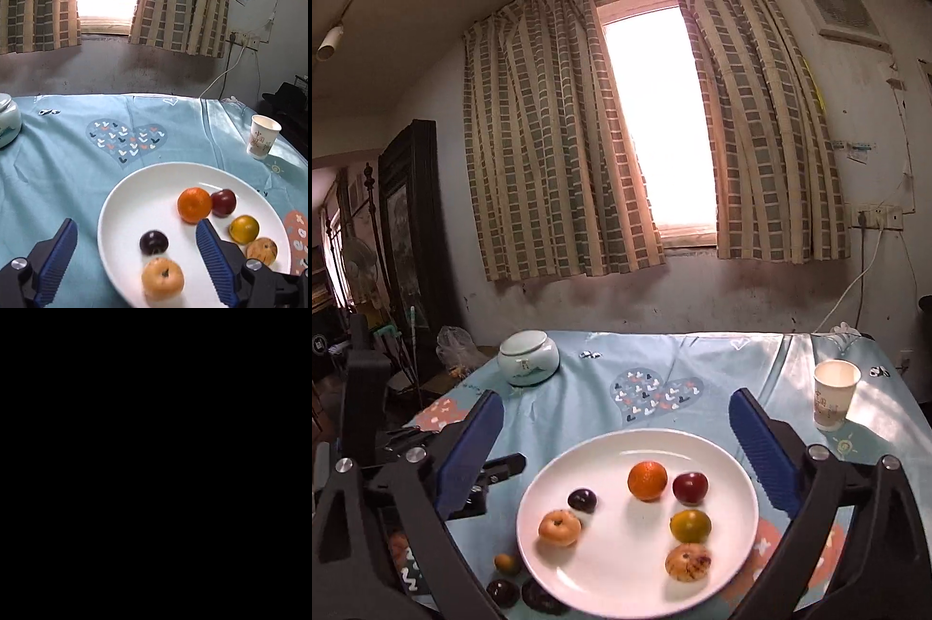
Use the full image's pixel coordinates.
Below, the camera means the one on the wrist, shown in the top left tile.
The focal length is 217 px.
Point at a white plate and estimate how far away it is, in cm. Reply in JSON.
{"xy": [136, 209], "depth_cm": 28.7}
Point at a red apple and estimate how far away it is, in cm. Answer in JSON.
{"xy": [223, 202], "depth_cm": 28.0}
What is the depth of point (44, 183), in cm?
31.5
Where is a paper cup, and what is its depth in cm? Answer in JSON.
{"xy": [262, 141], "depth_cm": 40.2}
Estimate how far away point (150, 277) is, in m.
0.188
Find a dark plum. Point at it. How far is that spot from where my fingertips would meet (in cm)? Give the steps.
Where the fingertips would meet: pixel (135, 221), depth ≈ 13.1 cm
Dark plum: pixel (153, 243), depth ≈ 22.8 cm
Ahead = object depth - fingertip depth = 22.8 - 13.1 = 9.7 cm
Right of the fingertips ≈ 2.0 cm
Down from the fingertips ≈ 5.2 cm
Total distance = √(ahead² + right² + down²) = √(9.7² + 2.0² + 5.2²) = 11.2 cm
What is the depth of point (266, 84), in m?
1.134
